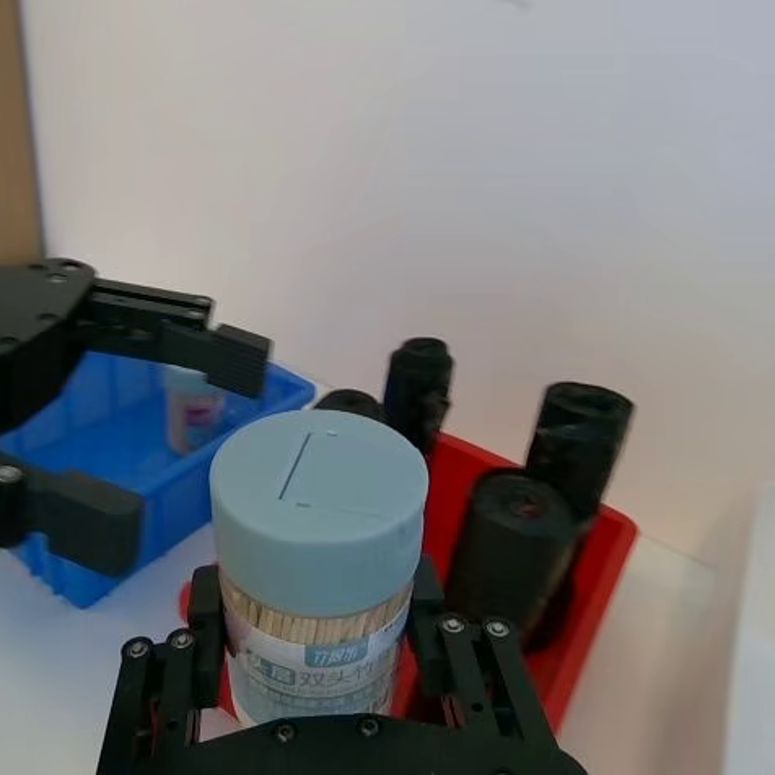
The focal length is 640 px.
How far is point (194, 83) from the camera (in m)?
0.623
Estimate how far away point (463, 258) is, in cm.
51.4
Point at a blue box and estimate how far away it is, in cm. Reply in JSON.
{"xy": [100, 429], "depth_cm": 54.7}
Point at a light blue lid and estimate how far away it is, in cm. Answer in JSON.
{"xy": [318, 490], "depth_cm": 12.7}
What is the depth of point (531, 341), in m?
0.502
